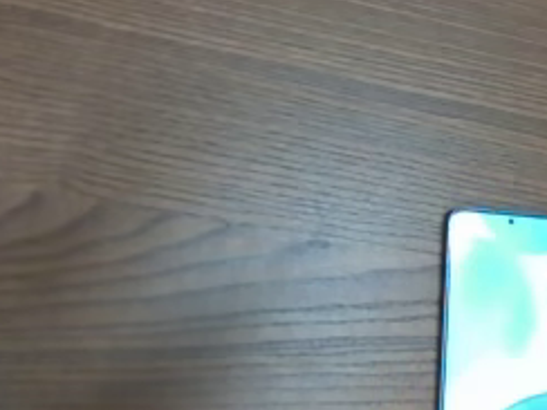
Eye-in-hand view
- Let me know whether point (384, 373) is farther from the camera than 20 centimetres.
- yes
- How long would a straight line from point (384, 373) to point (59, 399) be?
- 17 centimetres
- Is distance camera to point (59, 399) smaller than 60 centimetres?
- yes
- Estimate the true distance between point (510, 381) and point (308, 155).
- 17 centimetres
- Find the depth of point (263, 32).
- 41 centimetres
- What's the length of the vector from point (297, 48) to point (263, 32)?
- 2 centimetres
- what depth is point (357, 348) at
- 39 centimetres
